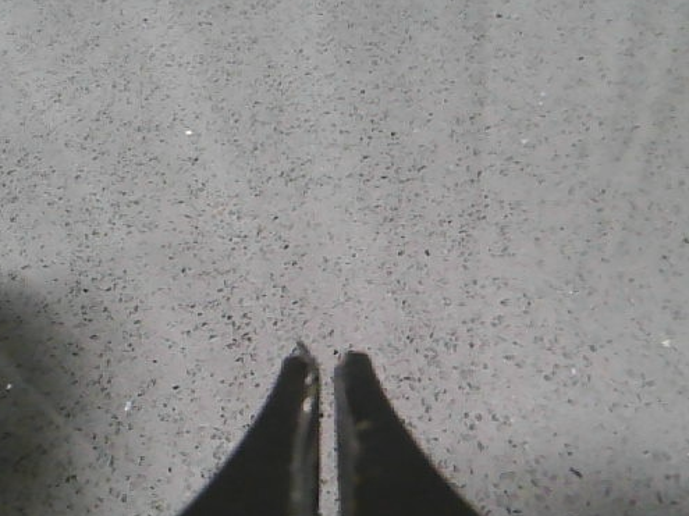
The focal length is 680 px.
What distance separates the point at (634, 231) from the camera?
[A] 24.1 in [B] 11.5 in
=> B
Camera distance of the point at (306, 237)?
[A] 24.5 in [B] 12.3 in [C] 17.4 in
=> B
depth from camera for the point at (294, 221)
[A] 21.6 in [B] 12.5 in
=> B
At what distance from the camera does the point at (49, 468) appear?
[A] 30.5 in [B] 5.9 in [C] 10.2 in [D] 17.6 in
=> C
